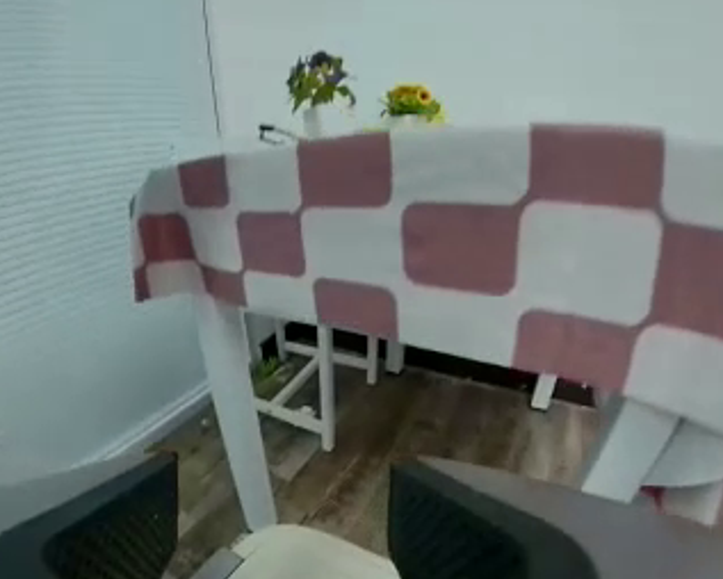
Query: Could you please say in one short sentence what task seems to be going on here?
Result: The open, empty gripper is facing a covered table, but the exact task isn't clear.
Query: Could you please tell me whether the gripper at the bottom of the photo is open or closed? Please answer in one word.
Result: Open
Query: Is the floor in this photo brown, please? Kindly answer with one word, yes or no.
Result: Yes
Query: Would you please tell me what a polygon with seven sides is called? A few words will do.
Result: A heptagon
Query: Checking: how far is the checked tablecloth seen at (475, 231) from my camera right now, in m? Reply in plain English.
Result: The distance between the camera and the checked tablecloth seen at (475, 231) comes out to 0.237 meters.
